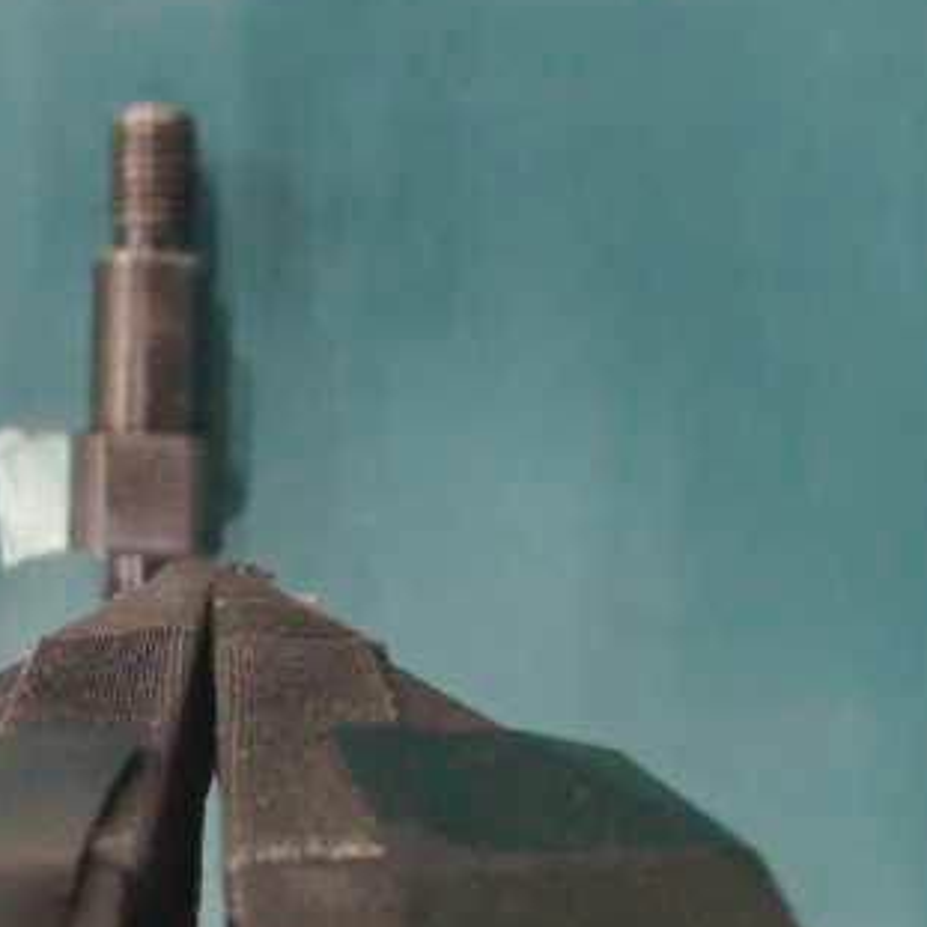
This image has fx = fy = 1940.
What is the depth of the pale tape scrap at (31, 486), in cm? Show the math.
Actual size ~ 1.7 cm
Endpoints: (31, 430), (31, 561)
Size in pixels = 561 - 430 = 131 px
Depth = focal length * actual size / size in pixels = 1940 * 1.7 / 131 = 25.2 cm
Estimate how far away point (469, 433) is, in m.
0.247
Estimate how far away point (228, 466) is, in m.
0.245
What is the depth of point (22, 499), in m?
0.243
